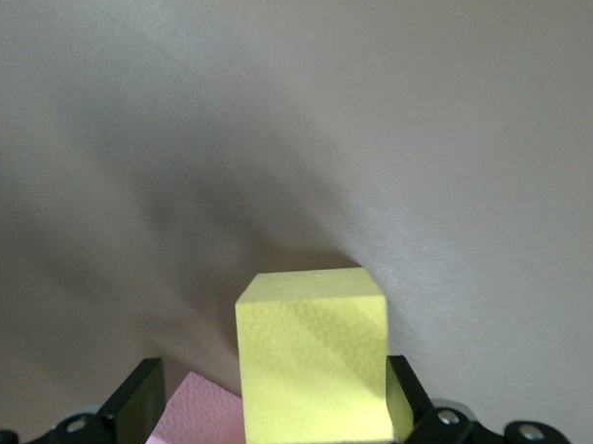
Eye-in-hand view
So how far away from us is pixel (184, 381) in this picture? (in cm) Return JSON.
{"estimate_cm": 21.0}

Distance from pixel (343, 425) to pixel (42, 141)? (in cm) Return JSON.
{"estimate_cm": 21.6}

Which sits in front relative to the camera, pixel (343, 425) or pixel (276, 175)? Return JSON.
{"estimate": "pixel (343, 425)"}

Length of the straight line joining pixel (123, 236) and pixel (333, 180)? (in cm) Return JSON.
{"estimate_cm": 12.3}

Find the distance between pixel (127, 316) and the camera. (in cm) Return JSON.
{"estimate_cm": 21.5}

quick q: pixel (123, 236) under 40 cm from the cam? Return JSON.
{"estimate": true}

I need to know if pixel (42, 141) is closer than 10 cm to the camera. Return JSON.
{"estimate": false}

